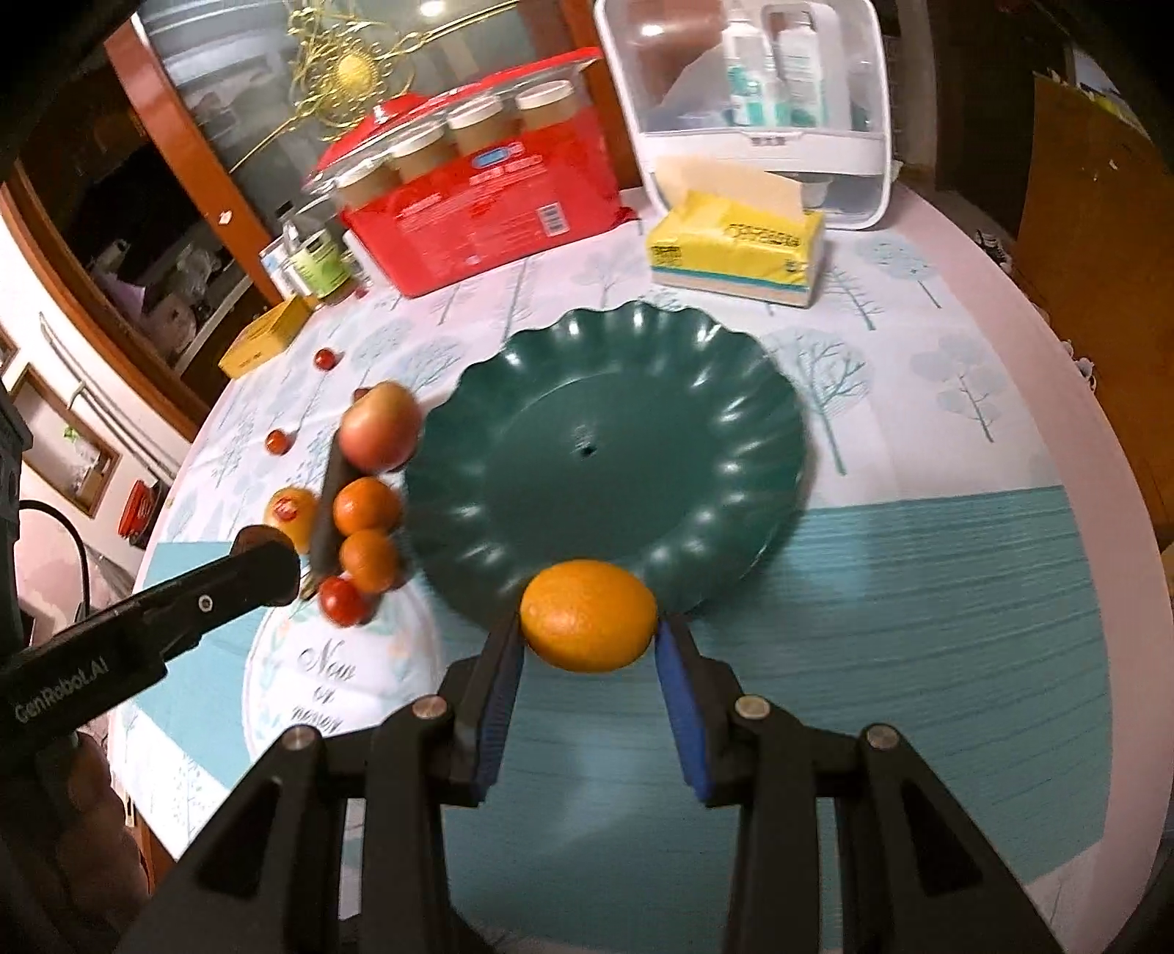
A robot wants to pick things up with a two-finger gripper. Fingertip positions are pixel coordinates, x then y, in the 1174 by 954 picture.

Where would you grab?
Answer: [[330, 630], [411, 541]]

